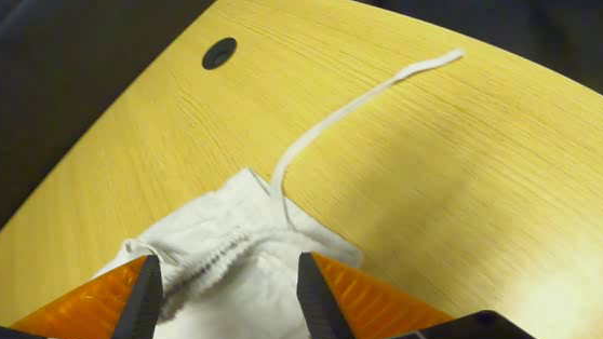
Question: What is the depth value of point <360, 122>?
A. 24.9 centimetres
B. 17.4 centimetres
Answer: A

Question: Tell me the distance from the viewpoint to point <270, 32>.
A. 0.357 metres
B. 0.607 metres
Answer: A

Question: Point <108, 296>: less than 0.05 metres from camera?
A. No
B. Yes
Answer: A

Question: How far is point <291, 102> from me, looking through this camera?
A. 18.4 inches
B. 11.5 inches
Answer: B

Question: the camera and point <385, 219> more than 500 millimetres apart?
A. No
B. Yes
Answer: A

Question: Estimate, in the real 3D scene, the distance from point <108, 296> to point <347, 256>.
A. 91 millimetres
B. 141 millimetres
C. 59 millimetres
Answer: B

